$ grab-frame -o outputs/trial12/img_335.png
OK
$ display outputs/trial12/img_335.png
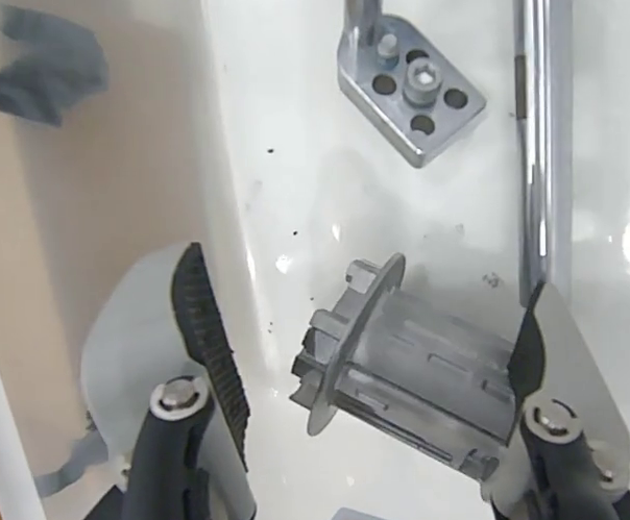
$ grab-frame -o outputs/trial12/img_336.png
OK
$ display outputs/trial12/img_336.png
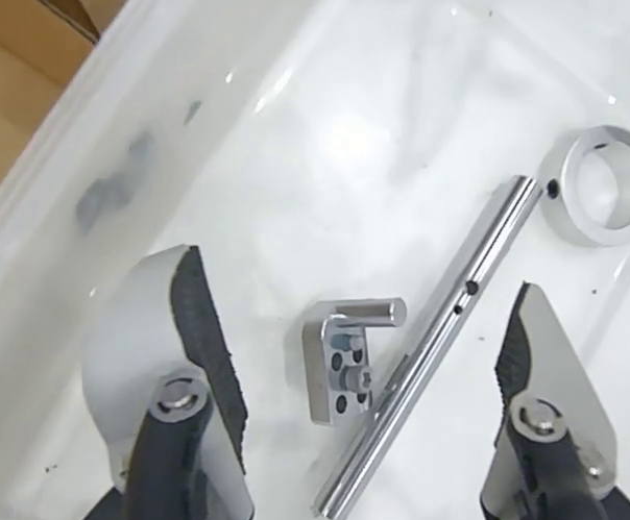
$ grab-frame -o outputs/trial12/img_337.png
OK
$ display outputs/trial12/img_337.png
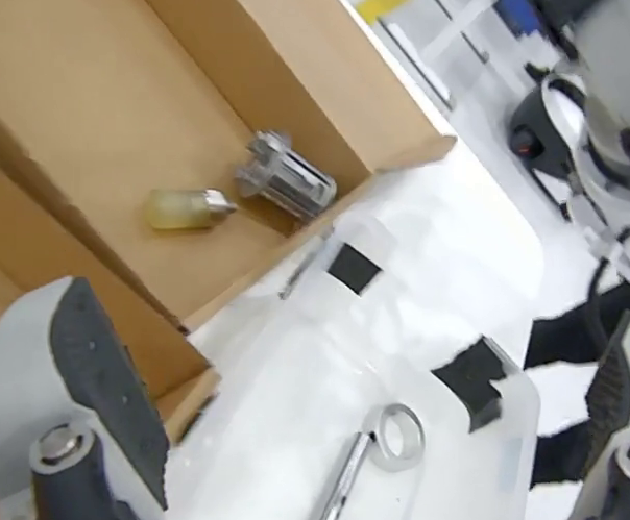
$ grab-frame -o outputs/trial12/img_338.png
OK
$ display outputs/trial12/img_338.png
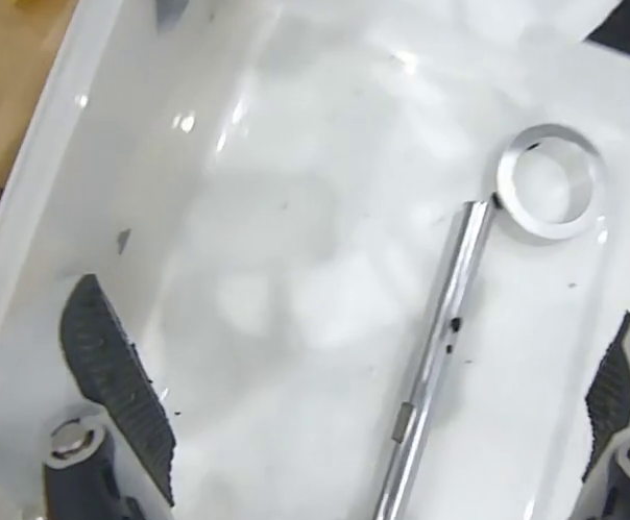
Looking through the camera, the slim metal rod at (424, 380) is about 19.5 cm away.
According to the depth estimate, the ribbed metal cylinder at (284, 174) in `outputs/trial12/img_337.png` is 36.7 cm from the camera.
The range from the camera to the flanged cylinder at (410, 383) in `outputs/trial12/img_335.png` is 12.8 cm.
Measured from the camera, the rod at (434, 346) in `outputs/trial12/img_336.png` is 19.2 cm away.
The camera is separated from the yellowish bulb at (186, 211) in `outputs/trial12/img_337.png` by 32.9 cm.
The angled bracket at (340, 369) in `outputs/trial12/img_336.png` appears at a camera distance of 17.6 cm.
